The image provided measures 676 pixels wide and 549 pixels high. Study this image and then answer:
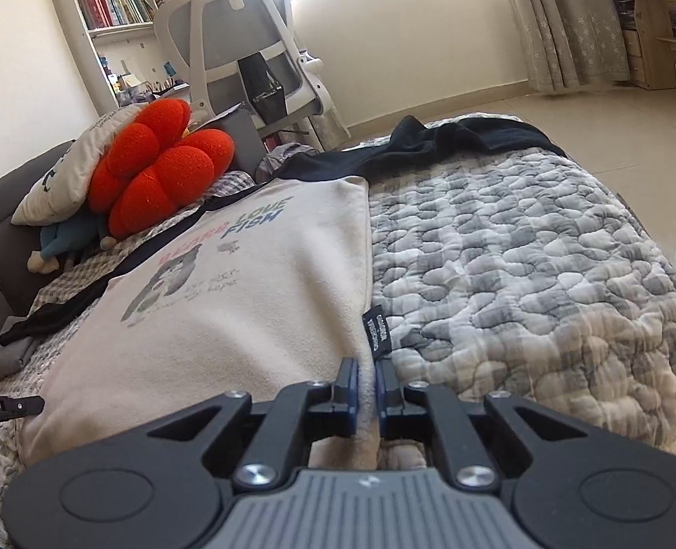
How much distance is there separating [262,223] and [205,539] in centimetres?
35.2

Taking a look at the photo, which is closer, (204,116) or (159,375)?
(159,375)

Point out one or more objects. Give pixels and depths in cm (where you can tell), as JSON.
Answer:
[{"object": "black side label", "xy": [376, 333]}, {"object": "office chair", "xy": [243, 55], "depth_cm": 109.2}]

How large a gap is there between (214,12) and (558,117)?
60.10 inches

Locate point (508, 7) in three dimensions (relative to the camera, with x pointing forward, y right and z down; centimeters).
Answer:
(164.2, 98.1, -161.6)

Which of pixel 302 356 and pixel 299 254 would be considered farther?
pixel 299 254

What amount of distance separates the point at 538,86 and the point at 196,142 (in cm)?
190.6

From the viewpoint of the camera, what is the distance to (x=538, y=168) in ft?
0.871

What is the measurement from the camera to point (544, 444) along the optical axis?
5.8 cm

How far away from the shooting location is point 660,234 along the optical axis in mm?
634

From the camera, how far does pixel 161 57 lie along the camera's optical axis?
6.154 feet

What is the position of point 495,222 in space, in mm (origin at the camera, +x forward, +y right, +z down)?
(231, 104, -35)

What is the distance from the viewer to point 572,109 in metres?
1.461

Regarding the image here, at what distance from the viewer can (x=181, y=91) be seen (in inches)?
50.95

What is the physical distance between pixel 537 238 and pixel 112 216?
2.812 ft

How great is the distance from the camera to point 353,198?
32.9 centimetres

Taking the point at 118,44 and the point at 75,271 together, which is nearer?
the point at 75,271

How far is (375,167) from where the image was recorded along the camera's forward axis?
1.234 feet
